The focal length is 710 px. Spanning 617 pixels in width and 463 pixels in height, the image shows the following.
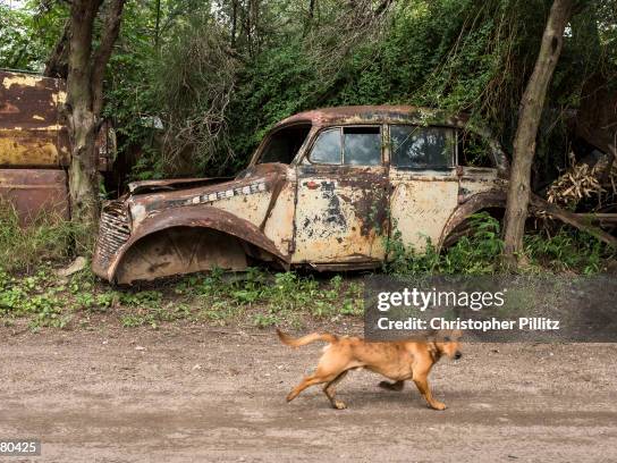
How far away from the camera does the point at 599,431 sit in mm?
4055

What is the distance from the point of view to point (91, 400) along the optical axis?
4.59m

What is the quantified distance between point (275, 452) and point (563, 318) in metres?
3.66

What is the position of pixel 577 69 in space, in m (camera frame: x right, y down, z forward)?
(2.99, -1.79, 7.91)

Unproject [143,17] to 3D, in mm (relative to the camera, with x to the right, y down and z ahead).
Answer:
(-2724, -3529, 11709)

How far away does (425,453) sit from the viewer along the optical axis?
3.71m

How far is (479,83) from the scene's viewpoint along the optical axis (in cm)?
740

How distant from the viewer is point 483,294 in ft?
21.9

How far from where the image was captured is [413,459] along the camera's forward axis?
3.63 metres

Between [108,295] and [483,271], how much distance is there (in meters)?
3.63

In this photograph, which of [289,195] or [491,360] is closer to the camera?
[491,360]

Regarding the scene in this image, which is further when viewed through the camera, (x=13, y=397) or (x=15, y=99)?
(x=15, y=99)

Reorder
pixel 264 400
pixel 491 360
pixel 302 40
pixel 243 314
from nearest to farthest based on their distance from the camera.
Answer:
pixel 264 400, pixel 491 360, pixel 243 314, pixel 302 40

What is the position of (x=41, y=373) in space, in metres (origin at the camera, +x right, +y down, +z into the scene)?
(-1.94, 1.04, 5.15)

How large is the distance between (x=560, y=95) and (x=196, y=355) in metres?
5.04

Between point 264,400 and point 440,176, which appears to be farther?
point 440,176

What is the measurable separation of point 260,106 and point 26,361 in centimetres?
494

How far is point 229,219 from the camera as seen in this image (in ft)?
21.9

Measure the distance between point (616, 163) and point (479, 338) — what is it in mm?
2843

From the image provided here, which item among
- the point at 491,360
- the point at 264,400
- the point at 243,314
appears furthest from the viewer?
the point at 243,314

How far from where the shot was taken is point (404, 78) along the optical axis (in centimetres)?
843

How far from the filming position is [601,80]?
803 cm

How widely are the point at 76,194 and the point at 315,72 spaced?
3224mm
